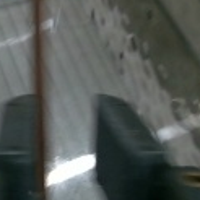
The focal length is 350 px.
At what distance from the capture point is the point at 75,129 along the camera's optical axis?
23.1cm

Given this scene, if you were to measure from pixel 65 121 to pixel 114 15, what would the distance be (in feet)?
0.255

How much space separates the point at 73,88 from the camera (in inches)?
9.59

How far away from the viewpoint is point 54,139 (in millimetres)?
225

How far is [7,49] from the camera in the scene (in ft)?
0.811

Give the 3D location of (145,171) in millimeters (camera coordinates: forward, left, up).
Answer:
(75, -9, -15)

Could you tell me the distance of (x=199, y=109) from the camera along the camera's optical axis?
19.1 centimetres

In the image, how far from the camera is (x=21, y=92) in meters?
0.235

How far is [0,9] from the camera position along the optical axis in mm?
263

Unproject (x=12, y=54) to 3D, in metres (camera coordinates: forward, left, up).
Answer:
(0.246, 0.063, 0.033)

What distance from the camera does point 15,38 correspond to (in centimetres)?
25.3

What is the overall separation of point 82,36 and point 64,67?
31 millimetres

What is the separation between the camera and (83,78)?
249mm

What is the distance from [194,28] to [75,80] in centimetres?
8.2

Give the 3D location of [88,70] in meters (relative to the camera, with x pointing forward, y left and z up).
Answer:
(0.253, 0.009, 0.021)
